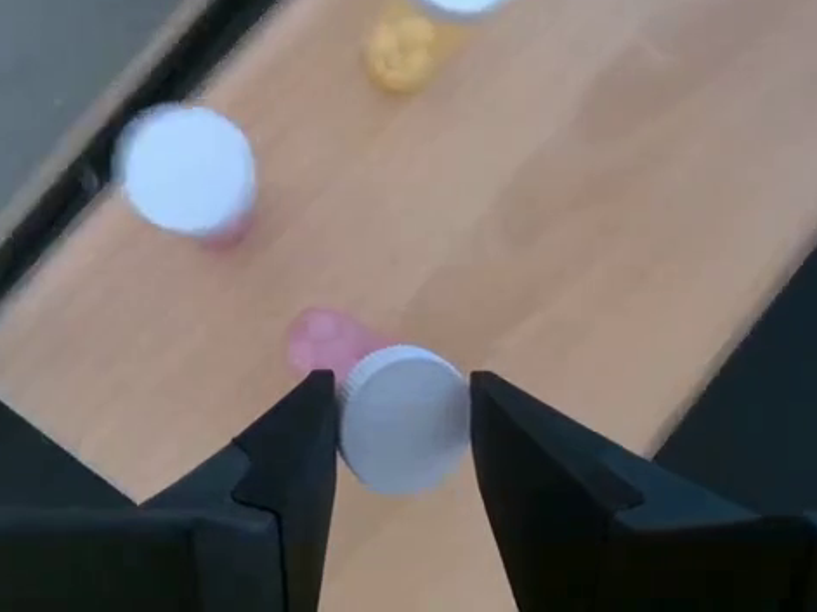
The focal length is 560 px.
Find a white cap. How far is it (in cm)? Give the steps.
Position in the image: (405, 392)
Edges: (405, 345), (405, 493)
Size in pixels = 493 - 345 = 148 px
Physical size: about 2.6 cm
Depth = focal length * physical size / size in pixels = 560 * 2.6 / 148 = 9.8 cm
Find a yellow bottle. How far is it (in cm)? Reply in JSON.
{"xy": [424, 45], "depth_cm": 16.6}
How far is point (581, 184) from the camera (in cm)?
18.0
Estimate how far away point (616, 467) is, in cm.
6.7
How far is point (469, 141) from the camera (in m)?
0.171
